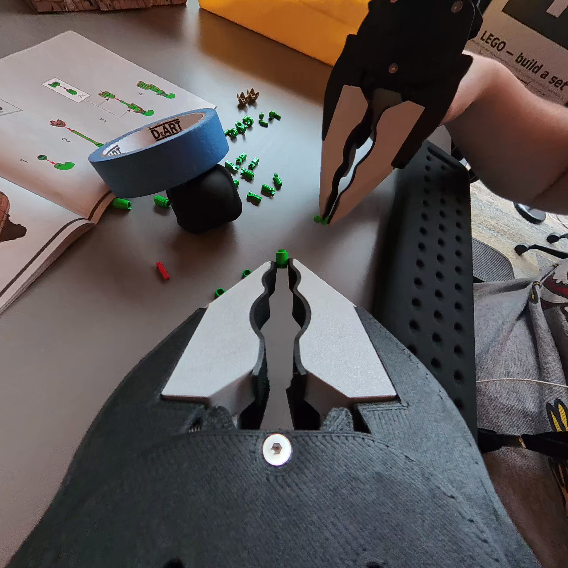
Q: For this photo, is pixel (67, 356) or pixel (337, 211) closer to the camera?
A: pixel (67, 356)
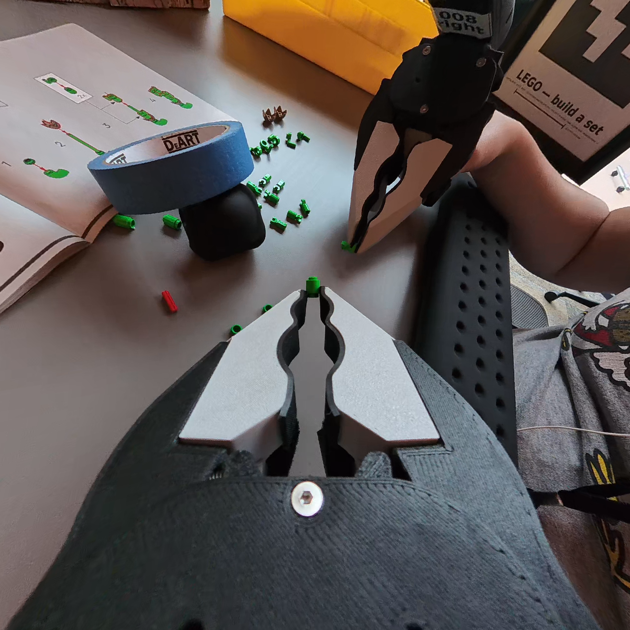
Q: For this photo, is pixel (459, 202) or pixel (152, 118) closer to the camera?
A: pixel (152, 118)
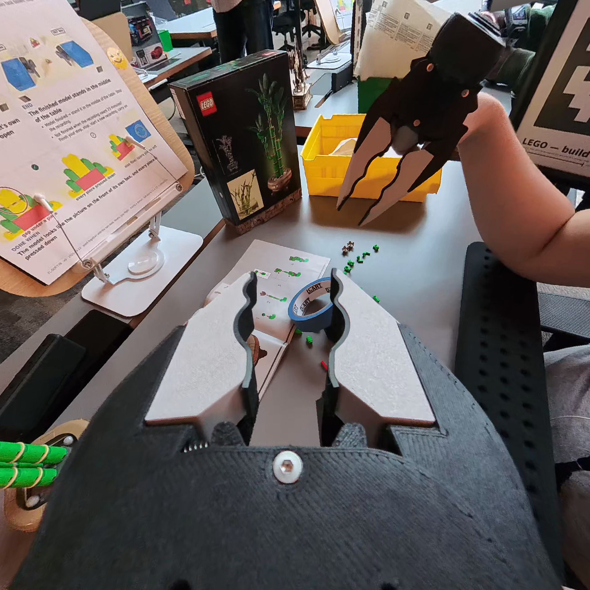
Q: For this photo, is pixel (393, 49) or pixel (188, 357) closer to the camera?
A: pixel (188, 357)
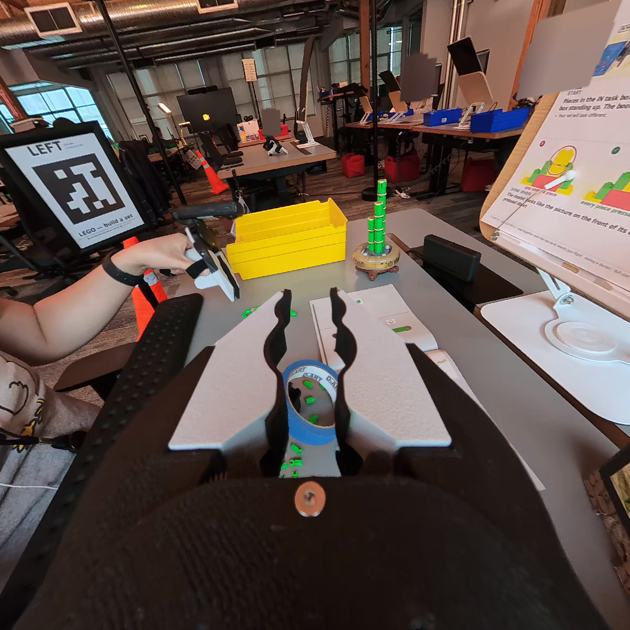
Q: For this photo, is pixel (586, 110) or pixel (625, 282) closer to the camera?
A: pixel (625, 282)
